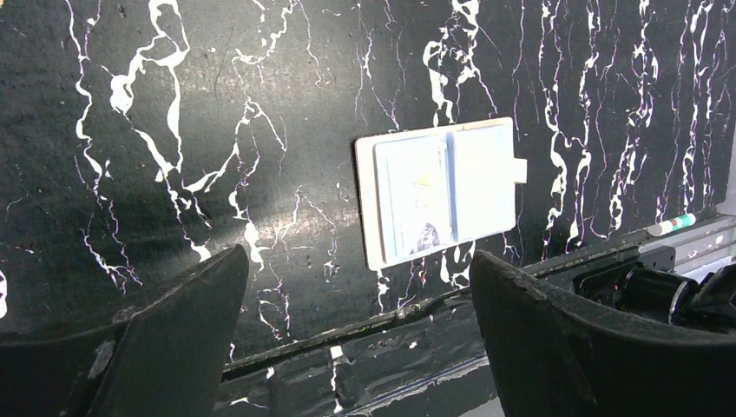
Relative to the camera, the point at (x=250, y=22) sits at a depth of 23.3 cm.
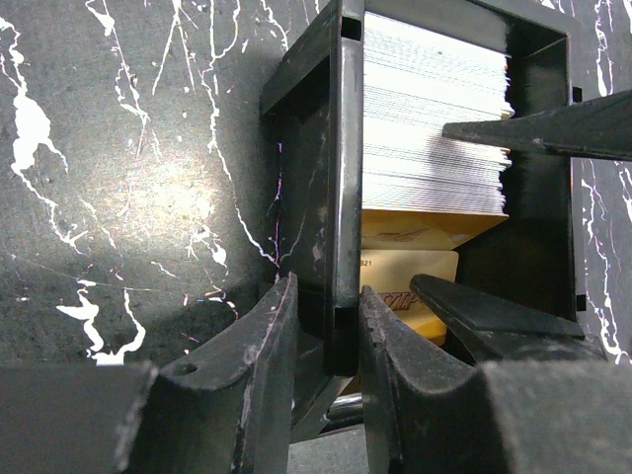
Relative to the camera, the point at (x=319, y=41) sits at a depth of 14.1 cm.
